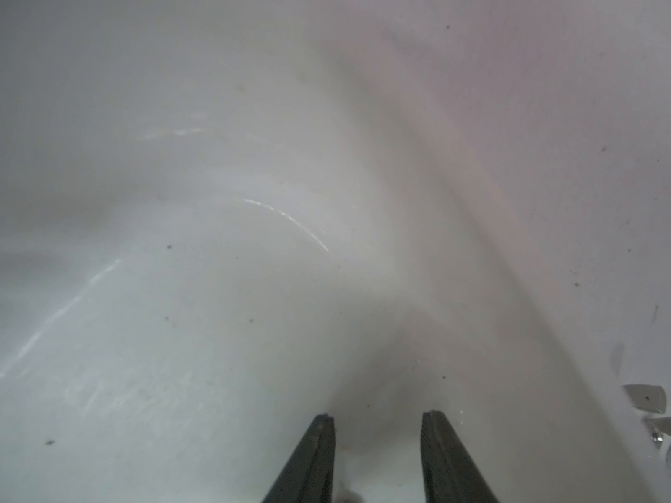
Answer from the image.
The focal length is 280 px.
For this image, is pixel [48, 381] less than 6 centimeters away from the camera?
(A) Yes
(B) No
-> B
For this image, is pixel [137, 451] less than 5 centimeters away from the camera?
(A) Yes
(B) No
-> B
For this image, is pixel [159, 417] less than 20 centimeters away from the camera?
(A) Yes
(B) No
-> A
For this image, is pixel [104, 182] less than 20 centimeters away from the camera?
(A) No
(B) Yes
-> B
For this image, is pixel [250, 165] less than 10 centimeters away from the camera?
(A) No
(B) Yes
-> B
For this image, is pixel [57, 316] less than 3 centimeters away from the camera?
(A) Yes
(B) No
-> B
